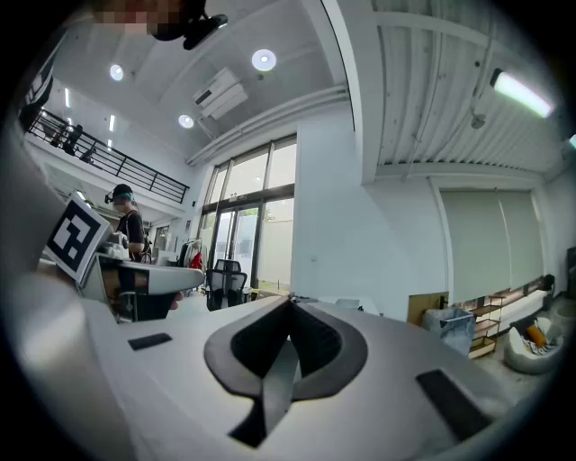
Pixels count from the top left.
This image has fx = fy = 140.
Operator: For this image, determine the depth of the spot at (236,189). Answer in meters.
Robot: 3.83 m or so.
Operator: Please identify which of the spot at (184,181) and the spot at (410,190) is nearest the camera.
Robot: I'd say the spot at (410,190).
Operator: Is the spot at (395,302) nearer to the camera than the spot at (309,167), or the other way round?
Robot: The closer one is the spot at (395,302).
